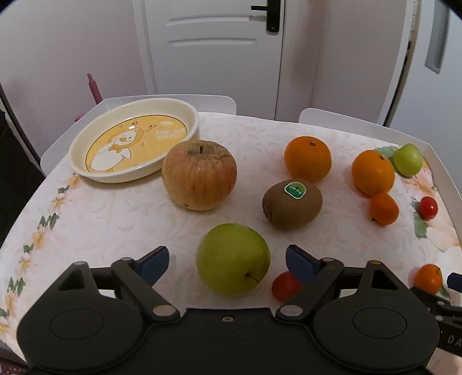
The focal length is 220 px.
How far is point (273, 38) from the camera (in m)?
0.845
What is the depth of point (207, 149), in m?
0.193
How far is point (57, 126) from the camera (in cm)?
62.0
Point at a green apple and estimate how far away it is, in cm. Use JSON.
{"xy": [233, 258], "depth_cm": 13.8}
